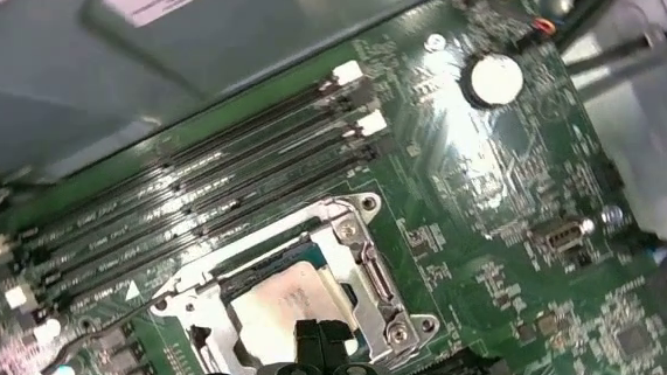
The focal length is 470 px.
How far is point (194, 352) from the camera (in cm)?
18.7
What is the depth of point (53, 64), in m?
0.09
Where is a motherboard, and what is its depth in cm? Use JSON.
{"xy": [414, 188], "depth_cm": 18.8}
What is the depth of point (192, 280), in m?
0.19
